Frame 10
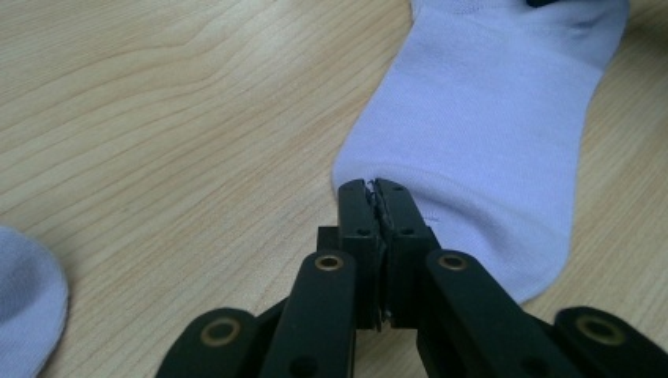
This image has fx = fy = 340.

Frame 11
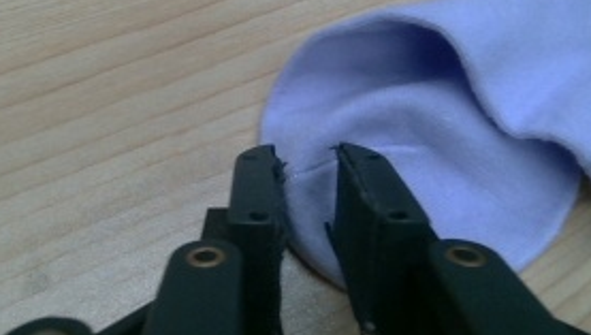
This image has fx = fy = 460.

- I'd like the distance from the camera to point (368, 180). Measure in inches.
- 3.3 inches
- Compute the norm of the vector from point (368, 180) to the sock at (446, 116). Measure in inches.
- 1.0 inches
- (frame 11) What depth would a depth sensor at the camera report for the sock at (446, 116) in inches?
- 3.8 inches
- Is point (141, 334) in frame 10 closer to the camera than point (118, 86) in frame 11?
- yes
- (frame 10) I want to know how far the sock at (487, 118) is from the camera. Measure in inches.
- 5.3 inches
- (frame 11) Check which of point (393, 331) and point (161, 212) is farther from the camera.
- point (161, 212)
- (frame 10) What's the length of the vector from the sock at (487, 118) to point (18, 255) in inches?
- 6.3 inches
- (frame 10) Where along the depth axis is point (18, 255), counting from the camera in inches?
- 3.6 inches
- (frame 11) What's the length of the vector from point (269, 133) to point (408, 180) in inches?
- 1.3 inches
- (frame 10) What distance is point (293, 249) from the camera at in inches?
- 4.3 inches
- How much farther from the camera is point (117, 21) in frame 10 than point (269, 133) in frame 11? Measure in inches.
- 2.0 inches
